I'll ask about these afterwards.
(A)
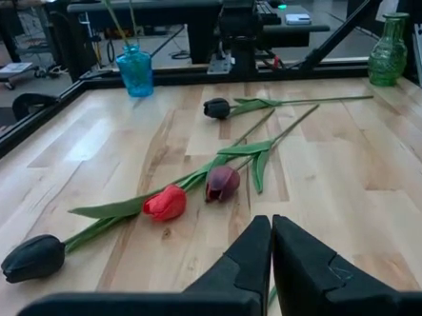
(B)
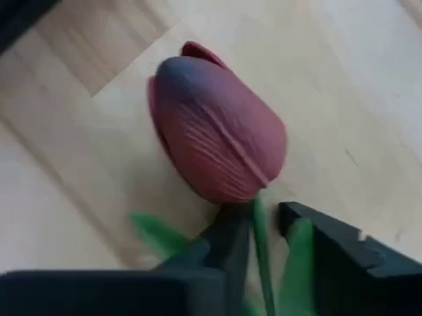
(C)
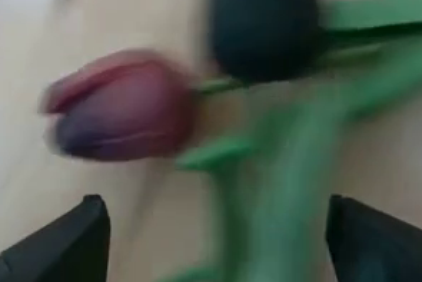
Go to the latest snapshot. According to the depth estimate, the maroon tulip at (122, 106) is 13 centimetres from the camera.
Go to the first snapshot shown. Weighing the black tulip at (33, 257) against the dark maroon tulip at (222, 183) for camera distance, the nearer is the black tulip.
